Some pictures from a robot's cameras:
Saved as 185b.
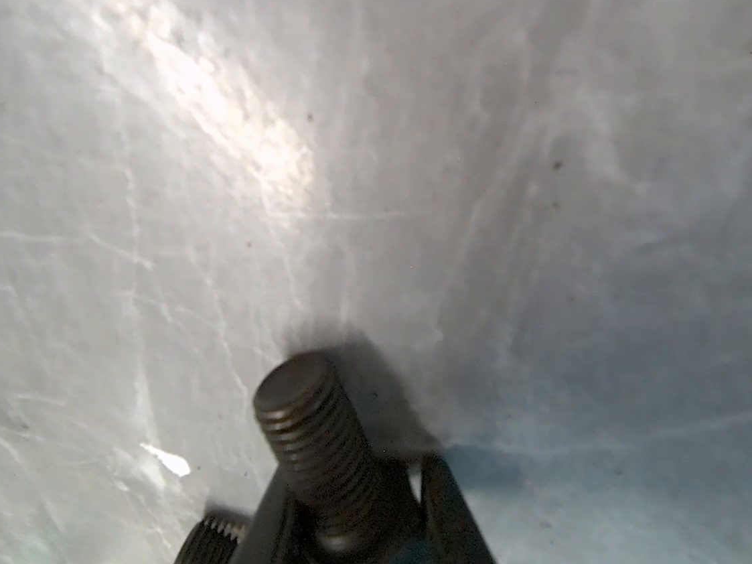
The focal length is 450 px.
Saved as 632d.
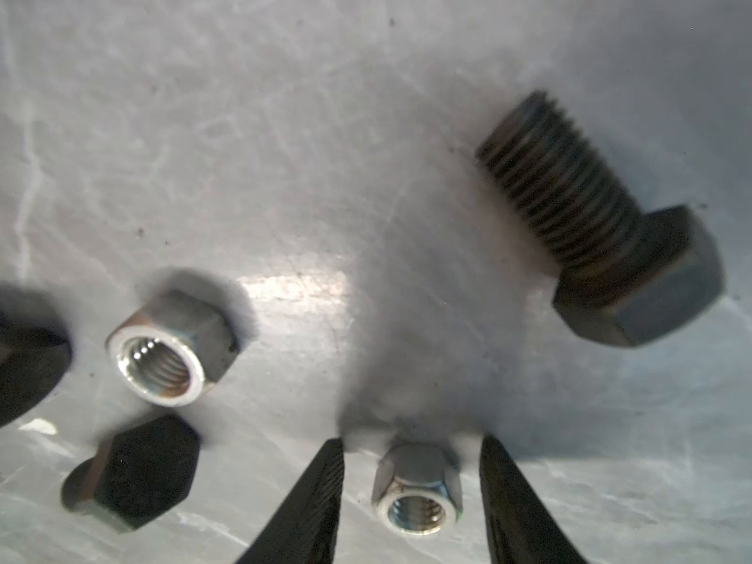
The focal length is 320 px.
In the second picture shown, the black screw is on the right.
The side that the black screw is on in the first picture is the left.
